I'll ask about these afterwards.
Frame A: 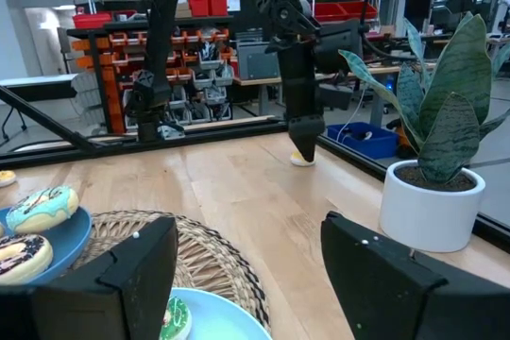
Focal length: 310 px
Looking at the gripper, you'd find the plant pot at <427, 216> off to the right in this shot.
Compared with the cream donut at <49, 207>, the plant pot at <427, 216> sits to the right in the photo.
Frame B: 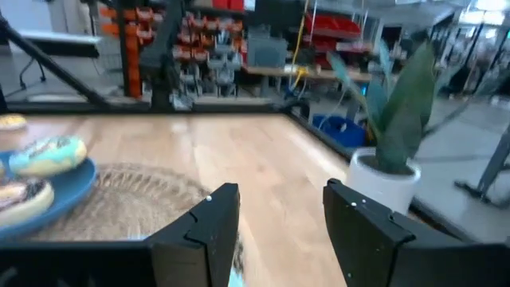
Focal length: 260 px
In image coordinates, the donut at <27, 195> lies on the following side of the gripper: left.
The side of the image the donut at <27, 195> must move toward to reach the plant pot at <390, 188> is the right.
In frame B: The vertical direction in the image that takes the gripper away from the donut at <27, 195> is up.
